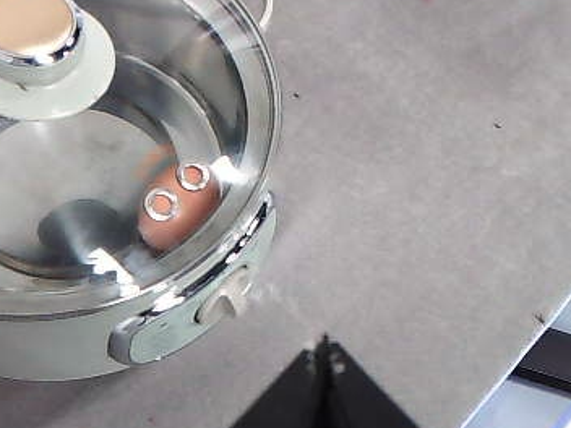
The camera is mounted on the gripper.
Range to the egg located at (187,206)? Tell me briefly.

Along the camera's viewing axis, the egg located at (187,206) is 40.1 centimetres out.

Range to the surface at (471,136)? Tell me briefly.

Along the camera's viewing axis, the surface at (471,136) is 58.7 centimetres out.

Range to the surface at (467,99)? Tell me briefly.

Along the camera's viewing axis, the surface at (467,99) is 60.2 centimetres out.

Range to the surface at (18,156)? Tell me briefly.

Along the camera's viewing axis, the surface at (18,156) is 47.0 centimetres out.

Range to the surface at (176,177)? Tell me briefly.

Along the camera's viewing axis, the surface at (176,177) is 42.7 centimetres out.

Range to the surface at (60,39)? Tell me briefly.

Along the camera's viewing axis, the surface at (60,39) is 33.6 centimetres out.

